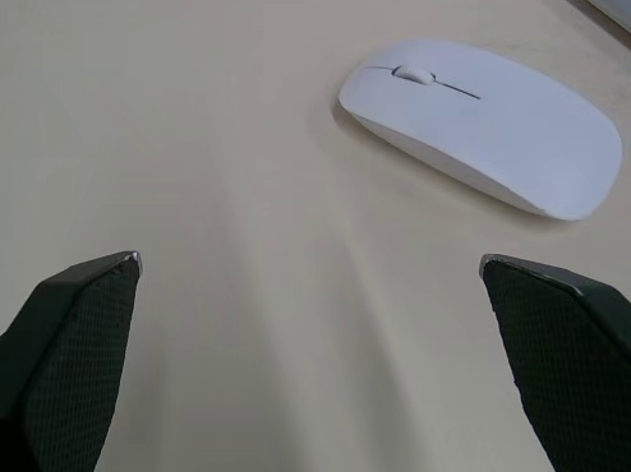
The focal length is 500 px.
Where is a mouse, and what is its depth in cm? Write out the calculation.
Location: (479, 125)
Edges: (365, 59), (612, 183)
Size in pixels = √((612 - 365)² + (183 - 59)²) = 276 px
Physical size ≈ 11.3 cm
Distance = focal length · physical size / size in pixels = 500 · 11.3 / 276 = 20.5 cm
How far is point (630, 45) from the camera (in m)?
0.241
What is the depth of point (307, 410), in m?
0.164
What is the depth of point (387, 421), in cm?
15.9
